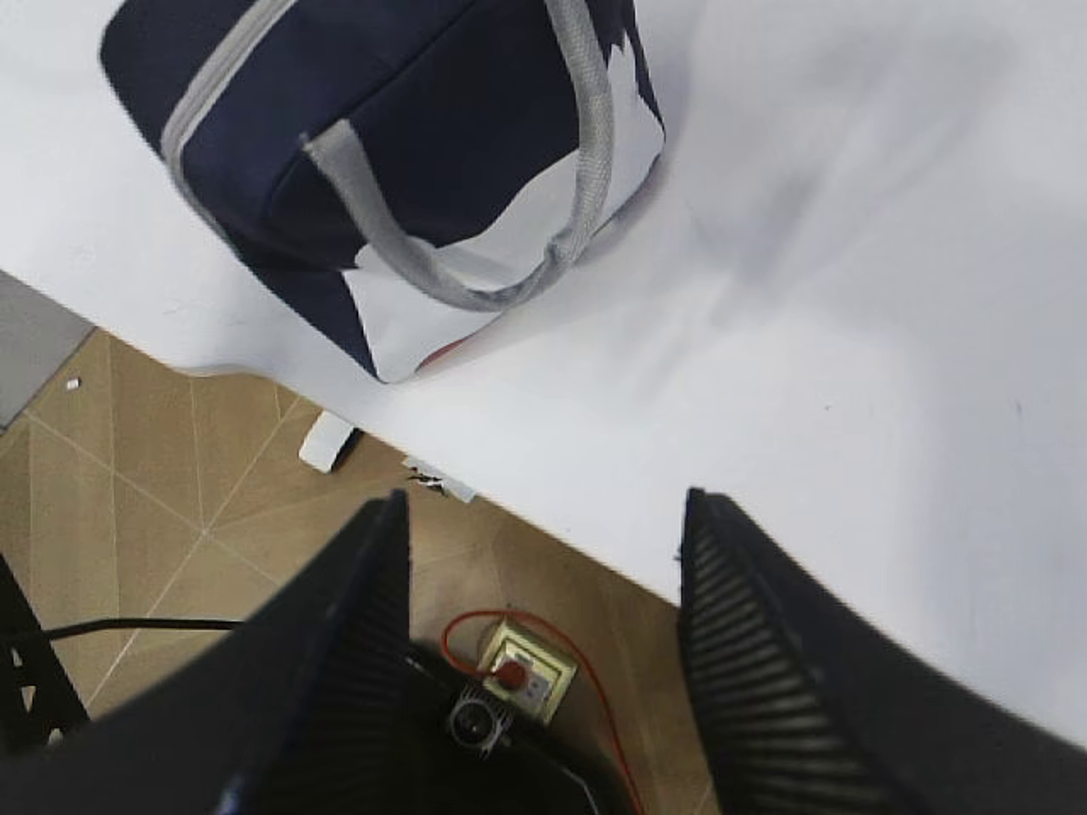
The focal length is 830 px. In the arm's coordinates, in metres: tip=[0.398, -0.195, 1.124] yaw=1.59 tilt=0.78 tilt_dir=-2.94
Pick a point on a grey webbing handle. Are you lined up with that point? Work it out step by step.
Grey webbing handle: at (337, 153)
Where the gripper would land, going straight down: (640, 632)
Offset right in the picture ≈ -0.102 m
Offset up in the picture ≈ 0.175 m
Picture right, in the arm's axes = (cos(yaw), sin(yaw)) = (cos(1.59), sin(1.59)) = (-0.019, 1.000)
Picture up, in the arm's axes = (-sin(yaw), cos(yaw)) = (-1.000, -0.019)
Move = offset right × picture right + offset up × picture up = -0.102 × (-0.019, 1.000) + 0.175 × (-1.000, -0.019) = (-0.173, -0.105) m
Goal = tip + move = (0.398, -0.195) + (-0.173, -0.105) = (0.225, -0.300) m
Length of the move = √((-0.173)² + (-0.105)²) = 0.202 m
Lined up (within 0.02 m)? 0.202 ≥ 0.02, so no
